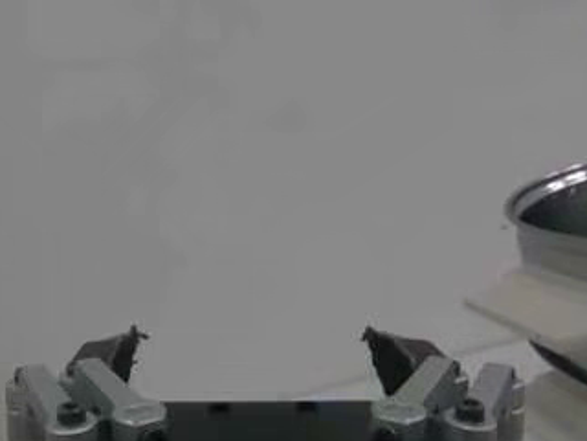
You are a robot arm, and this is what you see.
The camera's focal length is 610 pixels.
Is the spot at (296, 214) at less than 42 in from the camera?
Yes
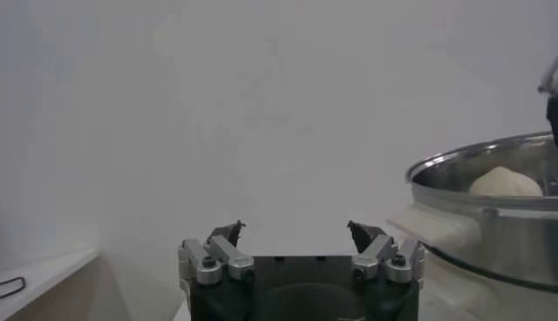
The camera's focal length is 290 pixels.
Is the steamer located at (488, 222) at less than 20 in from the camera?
Yes
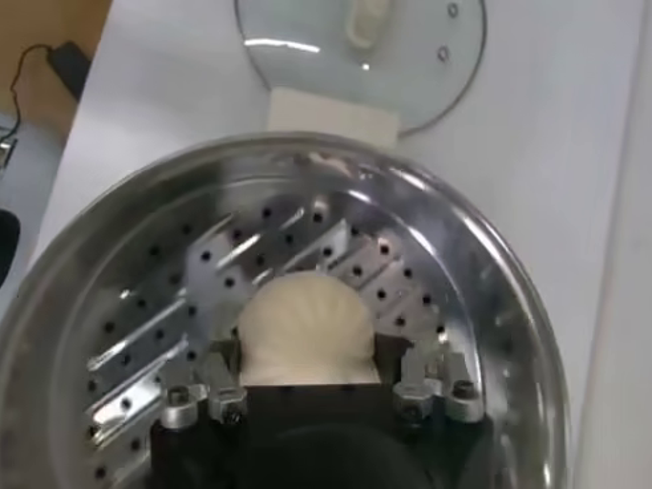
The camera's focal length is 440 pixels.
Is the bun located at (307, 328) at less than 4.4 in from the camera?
No
